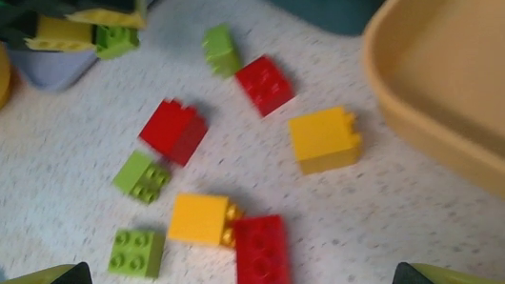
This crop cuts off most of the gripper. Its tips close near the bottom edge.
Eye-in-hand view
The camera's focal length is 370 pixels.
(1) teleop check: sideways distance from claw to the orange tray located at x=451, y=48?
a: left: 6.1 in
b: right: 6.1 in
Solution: b: right: 6.1 in
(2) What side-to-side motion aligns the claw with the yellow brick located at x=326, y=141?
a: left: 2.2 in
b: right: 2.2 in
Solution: b: right: 2.2 in
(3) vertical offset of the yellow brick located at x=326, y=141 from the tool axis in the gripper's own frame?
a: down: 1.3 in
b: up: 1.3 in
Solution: a: down: 1.3 in
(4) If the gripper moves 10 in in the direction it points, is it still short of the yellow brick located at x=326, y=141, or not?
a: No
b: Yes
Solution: a: No
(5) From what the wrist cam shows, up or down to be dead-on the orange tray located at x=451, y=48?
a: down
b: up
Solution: b: up
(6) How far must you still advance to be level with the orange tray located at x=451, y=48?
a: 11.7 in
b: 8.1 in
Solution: b: 8.1 in
